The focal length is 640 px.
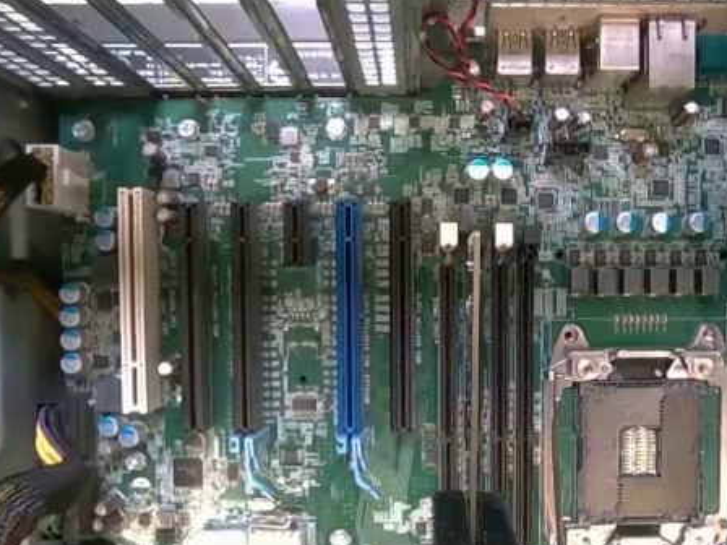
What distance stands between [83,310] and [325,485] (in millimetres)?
118

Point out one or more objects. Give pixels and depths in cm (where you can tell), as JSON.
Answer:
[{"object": "socket", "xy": [641, 446], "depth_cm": 24.4}, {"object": "ram", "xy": [474, 373]}]

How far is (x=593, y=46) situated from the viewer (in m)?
0.23

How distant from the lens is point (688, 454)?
0.24 meters

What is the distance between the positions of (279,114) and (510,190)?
96mm

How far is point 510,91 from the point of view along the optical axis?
0.25 meters

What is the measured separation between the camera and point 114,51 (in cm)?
21.9

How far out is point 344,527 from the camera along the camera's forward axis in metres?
0.25

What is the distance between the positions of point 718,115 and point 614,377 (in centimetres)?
11.2

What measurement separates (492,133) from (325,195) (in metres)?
0.07

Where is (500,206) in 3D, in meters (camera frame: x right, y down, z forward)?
(0.055, -0.026, 0.253)

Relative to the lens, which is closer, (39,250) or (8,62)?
(8,62)

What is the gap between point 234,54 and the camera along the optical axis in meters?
0.22

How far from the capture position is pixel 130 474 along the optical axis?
26.2 centimetres

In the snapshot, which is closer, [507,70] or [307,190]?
[507,70]

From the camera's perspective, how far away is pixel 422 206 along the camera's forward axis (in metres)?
0.26

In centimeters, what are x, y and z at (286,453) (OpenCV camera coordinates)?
(-3.1, 7.3, 25.6)
